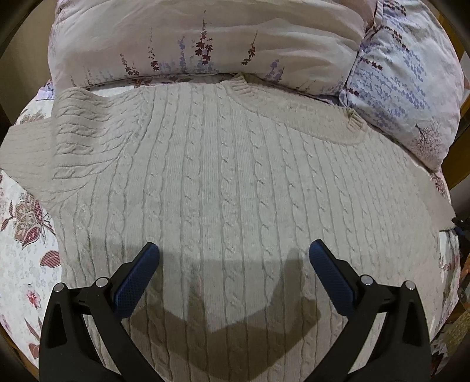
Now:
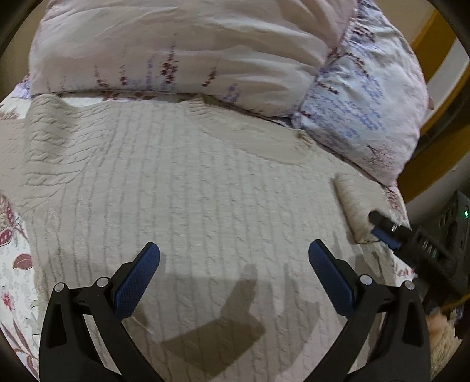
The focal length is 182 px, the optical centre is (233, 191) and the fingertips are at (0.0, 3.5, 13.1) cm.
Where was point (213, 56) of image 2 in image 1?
[250, 31]
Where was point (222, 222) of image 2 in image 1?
[279, 208]
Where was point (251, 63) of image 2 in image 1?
[290, 37]
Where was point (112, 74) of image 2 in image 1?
[141, 59]
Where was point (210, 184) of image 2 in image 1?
[262, 166]
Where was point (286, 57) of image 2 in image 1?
[325, 30]
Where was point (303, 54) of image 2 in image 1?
[341, 26]
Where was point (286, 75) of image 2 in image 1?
[328, 49]
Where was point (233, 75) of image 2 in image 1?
[274, 51]
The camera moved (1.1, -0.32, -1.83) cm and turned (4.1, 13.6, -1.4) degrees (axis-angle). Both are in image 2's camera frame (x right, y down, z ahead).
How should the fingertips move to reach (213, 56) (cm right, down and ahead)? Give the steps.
Match in image 1: (250, 31)
Lens distortion: too large to triangulate
Estimated depth: about 17.2 cm
Right of the camera: about -2.4 cm
Down from the camera: about -16.0 cm
From the fingertips = (right, down, depth) - fingertips = (-2.4, -16.0, 17.2) - (0.0, 3.5, 13.1) = (-2.4, -19.5, 4.1) cm
Between the fingers? no
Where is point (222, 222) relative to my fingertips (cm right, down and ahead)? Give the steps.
Match in image 1: (279, 208)
Lens distortion: too large to triangulate
Estimated depth: about 15.2 cm
Right of the camera = (x - centre x) * depth / focal length = (222 - 233) * 15.2 / 182 = -0.9 cm
Down from the camera = (y - centre y) * depth / focal length = (222 - 191) * 15.2 / 182 = 2.6 cm
From the fingertips = (right, down, depth) - fingertips = (-0.9, 2.6, 15.2) - (0.0, 3.5, 13.1) = (-0.9, -0.9, 2.1) cm
Between the fingers? no
